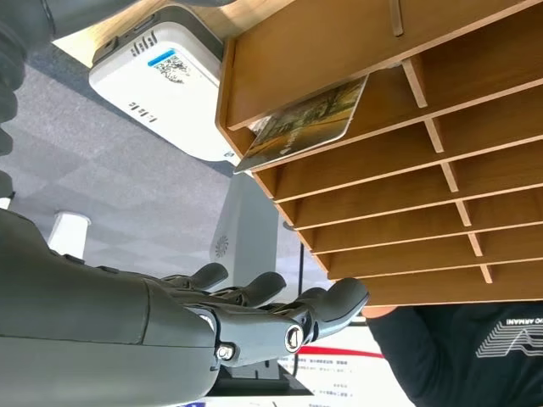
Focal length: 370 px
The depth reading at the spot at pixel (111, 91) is 234 mm.
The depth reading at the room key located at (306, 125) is 158 mm.
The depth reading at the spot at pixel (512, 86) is 145 mm.
